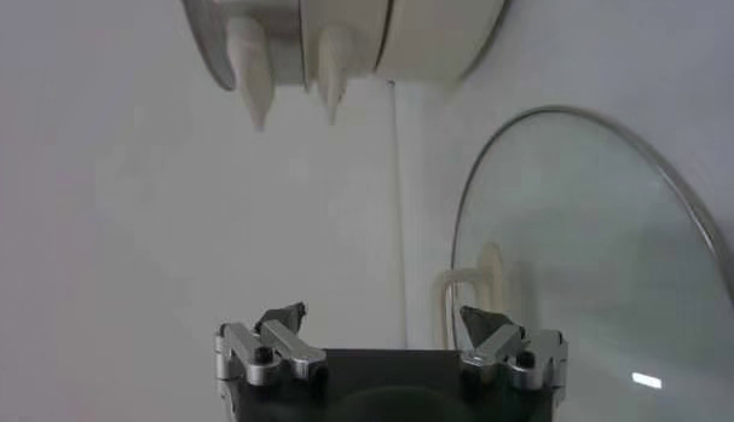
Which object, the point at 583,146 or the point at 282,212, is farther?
the point at 282,212

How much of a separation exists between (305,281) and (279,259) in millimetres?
52

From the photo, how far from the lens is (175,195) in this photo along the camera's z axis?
611 mm

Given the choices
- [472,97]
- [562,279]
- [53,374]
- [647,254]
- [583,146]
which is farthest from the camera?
[53,374]

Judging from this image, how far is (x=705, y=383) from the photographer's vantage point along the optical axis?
161 millimetres

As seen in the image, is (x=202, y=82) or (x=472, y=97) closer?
(x=472, y=97)

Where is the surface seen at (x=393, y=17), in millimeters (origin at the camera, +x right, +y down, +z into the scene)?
(18, -129, 265)

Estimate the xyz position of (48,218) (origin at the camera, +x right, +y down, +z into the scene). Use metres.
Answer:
(-0.475, 0.011, 0.589)

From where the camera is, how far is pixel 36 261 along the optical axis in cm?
58.2

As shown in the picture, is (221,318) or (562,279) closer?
(562,279)

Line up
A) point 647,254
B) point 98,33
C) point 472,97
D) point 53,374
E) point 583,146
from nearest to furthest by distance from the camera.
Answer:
1. point 647,254
2. point 583,146
3. point 472,97
4. point 53,374
5. point 98,33

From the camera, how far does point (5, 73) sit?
1.930 ft

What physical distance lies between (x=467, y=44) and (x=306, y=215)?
401mm

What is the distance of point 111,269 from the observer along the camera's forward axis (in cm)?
59.1

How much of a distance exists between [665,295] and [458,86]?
25.9cm

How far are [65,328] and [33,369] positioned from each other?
0.070m

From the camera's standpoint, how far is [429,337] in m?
0.505

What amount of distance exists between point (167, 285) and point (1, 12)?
0.471 m

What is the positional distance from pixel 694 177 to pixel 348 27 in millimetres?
209

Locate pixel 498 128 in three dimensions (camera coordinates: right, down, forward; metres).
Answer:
(0.102, -0.064, 0.308)

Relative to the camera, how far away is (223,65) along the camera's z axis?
0.283m

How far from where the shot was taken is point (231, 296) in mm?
602

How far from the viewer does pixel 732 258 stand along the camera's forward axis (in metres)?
0.149
